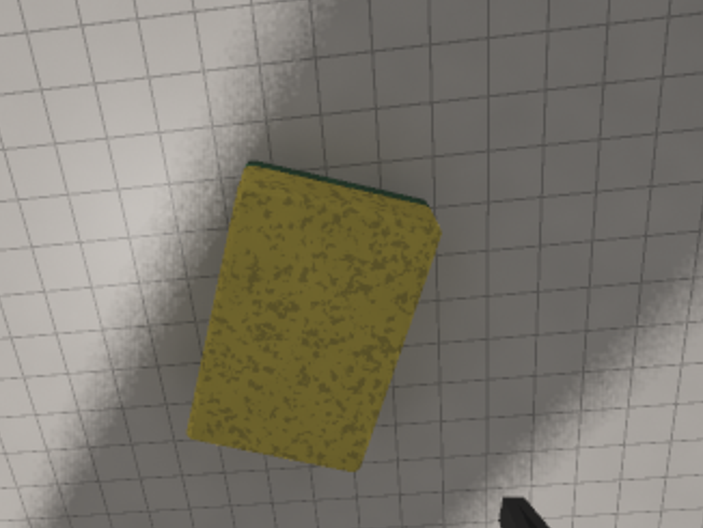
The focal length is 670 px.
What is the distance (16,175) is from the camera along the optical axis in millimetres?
219

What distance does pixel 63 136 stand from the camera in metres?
0.215

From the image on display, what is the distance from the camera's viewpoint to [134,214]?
22.8cm

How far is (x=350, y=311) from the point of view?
0.216m

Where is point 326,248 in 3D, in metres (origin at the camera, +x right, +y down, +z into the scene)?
(-0.008, -0.005, 0.207)

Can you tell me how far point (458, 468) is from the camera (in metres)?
0.280

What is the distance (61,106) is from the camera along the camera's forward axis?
21.1cm

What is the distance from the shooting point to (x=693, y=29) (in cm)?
21.5

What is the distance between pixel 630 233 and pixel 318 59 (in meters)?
0.123

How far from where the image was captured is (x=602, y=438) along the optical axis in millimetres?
277

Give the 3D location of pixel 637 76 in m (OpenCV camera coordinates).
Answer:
(0.089, -0.059, 0.220)
